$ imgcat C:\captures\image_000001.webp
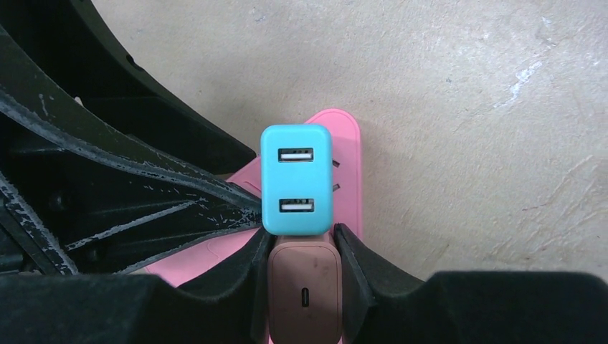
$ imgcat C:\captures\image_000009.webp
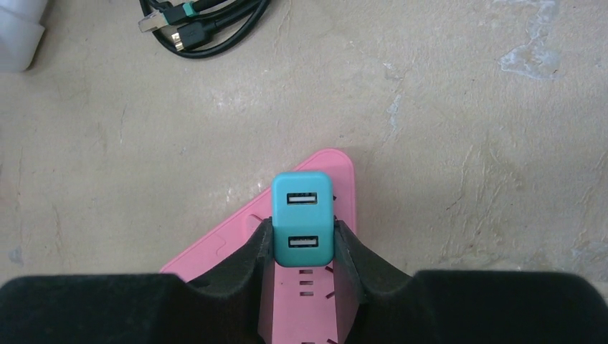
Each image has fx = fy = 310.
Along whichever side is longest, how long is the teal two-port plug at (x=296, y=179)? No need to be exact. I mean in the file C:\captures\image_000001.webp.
approximately 39 mm
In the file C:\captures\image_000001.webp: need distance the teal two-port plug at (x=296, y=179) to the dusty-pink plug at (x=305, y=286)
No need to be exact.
approximately 39 mm
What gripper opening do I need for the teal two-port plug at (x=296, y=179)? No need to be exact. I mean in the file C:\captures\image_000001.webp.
approximately 25 mm
